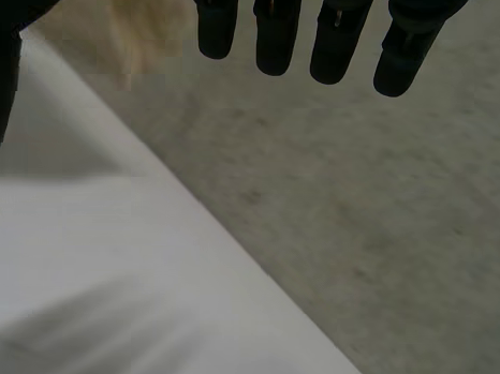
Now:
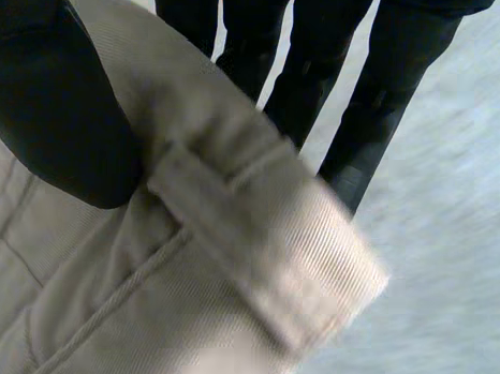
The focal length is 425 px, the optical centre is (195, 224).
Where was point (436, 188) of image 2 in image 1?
out of view
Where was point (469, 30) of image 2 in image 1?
out of view
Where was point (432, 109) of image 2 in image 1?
out of view
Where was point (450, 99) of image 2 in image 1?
out of view
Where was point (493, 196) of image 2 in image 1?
out of view
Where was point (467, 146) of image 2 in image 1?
out of view
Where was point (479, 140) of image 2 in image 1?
out of view
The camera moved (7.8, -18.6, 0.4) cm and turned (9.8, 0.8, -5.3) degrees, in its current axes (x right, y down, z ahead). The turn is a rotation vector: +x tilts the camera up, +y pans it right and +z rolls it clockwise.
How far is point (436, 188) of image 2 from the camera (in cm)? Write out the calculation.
Same point in image 1: out of view, so can't triangulate
Estimated depth ≈ 60.0 cm
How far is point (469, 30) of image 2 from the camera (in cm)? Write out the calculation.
Same point in image 1: out of view, so can't triangulate
Estimated depth ≈ 60.4 cm
